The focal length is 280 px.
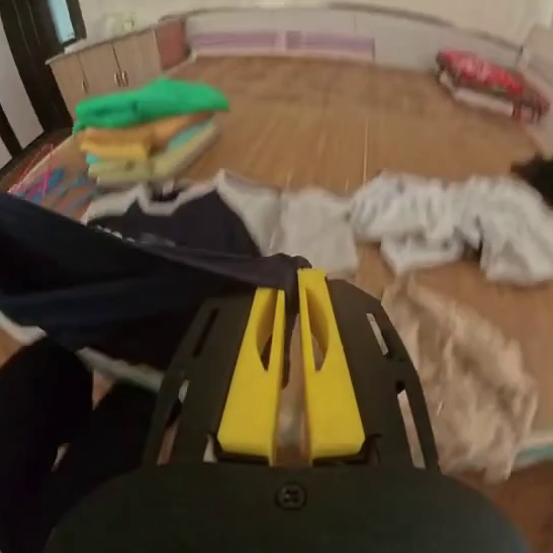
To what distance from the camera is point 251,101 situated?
3.274ft

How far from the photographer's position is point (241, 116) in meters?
0.912

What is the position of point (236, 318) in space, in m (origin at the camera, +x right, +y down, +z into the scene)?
(-0.013, 0.014, 0.092)

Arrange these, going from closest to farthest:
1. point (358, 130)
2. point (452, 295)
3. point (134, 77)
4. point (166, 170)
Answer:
1. point (452, 295)
2. point (166, 170)
3. point (358, 130)
4. point (134, 77)

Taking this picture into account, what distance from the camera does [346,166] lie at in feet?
2.306

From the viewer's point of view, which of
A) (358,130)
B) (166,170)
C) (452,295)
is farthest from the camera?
(358,130)

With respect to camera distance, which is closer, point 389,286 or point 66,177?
point 389,286

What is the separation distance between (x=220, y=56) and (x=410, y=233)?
1.884m

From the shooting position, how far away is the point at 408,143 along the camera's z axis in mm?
785

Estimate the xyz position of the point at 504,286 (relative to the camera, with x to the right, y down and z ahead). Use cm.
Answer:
(46.6, 2.1, 46.5)

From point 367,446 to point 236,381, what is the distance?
38 mm

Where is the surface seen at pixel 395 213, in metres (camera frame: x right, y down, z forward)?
(0.237, -0.125, 0.526)

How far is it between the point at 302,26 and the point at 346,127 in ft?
3.961

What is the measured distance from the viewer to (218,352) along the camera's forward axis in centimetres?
8.1

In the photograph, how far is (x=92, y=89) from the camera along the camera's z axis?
1.621 metres

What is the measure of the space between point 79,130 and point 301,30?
159.9 cm

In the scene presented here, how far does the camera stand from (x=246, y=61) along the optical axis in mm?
1435

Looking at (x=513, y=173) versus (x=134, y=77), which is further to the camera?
(x=134, y=77)

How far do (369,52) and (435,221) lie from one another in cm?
156.7

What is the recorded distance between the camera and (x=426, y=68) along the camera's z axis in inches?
52.31

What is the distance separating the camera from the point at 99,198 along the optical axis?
2.161ft

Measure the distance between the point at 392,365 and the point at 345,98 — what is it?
1.222m

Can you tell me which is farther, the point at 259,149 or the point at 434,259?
the point at 259,149
